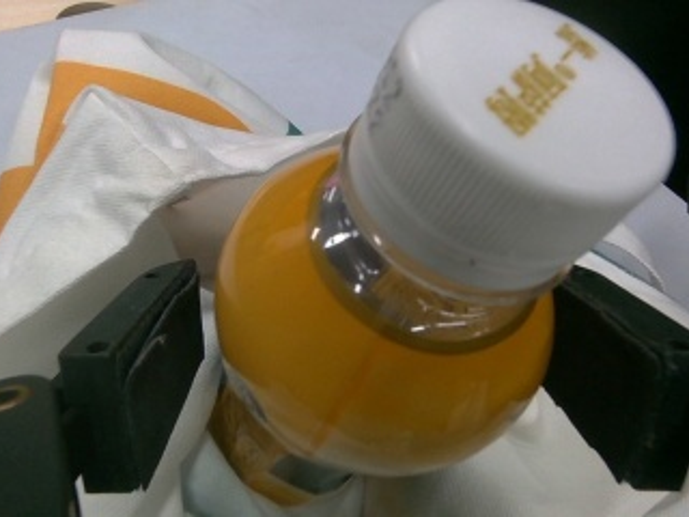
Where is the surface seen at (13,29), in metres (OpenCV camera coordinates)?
(-0.187, -0.130, 0.252)

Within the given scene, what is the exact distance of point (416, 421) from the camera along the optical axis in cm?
6.2

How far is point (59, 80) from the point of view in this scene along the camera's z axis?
0.149 meters

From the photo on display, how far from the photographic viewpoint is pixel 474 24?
0.044 m

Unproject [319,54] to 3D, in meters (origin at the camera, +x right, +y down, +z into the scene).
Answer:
(-0.017, -0.135, 0.308)

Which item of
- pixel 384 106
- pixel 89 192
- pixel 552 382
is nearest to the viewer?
pixel 384 106

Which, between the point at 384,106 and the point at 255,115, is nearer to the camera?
the point at 384,106

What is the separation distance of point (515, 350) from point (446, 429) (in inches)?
0.58

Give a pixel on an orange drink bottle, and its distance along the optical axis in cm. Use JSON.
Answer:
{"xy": [369, 356], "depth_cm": 5.9}

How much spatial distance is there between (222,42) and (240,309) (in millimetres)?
274

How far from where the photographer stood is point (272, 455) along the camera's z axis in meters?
0.106

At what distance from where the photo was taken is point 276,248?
0.204 feet

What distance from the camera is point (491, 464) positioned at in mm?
145

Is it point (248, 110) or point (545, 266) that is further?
point (248, 110)

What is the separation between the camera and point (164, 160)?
0.376 feet

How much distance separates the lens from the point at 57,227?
4.62 inches

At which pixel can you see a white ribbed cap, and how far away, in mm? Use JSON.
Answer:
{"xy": [509, 134], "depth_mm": 39}

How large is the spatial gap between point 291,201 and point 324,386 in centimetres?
2.5

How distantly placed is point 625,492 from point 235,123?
17.8cm
